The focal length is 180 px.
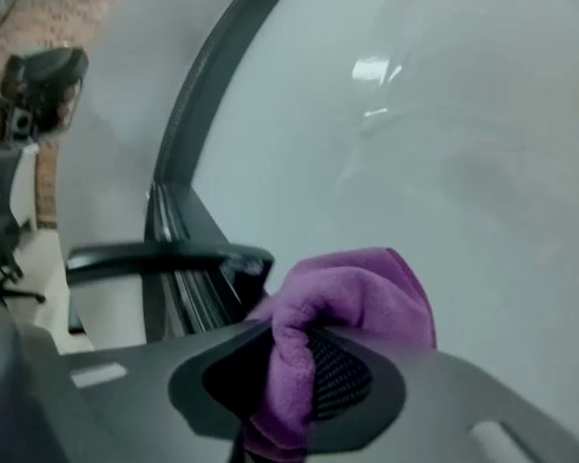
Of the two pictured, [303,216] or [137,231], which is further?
[137,231]

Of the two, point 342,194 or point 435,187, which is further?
point 342,194

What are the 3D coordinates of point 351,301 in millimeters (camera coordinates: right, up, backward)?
(36, -40, -96)

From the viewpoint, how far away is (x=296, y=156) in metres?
0.181

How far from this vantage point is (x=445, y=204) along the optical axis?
0.091m

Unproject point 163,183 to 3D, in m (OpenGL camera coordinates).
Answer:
(-0.307, 0.117, -0.373)

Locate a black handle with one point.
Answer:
(155, 260)

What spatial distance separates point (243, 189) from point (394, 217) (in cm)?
19.7

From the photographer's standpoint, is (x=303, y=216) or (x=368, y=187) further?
(x=303, y=216)

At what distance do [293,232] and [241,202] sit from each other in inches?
4.30

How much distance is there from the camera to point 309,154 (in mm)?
169

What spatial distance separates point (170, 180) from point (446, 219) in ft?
1.661

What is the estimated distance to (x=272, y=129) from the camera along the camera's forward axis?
0.212 metres

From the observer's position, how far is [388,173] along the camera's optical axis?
0.117m

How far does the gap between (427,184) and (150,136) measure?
0.568 metres

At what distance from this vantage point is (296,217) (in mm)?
175

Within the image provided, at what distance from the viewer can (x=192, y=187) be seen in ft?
1.313

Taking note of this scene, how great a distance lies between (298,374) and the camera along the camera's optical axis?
7.7 cm
